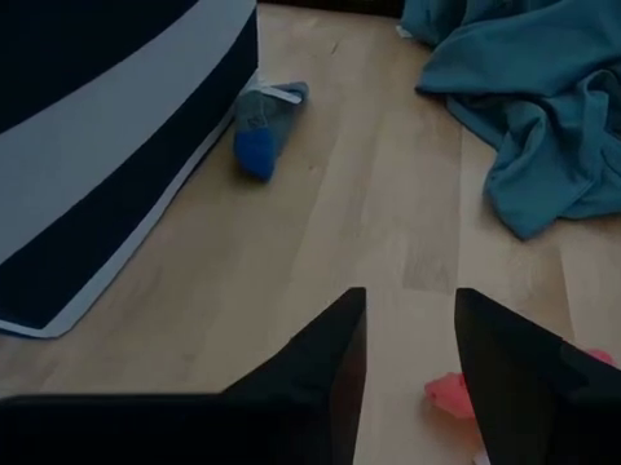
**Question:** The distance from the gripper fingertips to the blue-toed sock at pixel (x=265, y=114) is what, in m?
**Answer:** 0.329 m

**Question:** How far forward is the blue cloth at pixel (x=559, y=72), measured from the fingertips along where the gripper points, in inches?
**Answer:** 13.2 in

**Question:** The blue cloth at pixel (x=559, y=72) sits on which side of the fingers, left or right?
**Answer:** right

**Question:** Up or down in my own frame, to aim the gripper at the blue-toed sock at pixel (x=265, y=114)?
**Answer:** up

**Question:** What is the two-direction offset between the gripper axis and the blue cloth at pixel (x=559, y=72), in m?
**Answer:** right: 0.167 m, up: 0.068 m

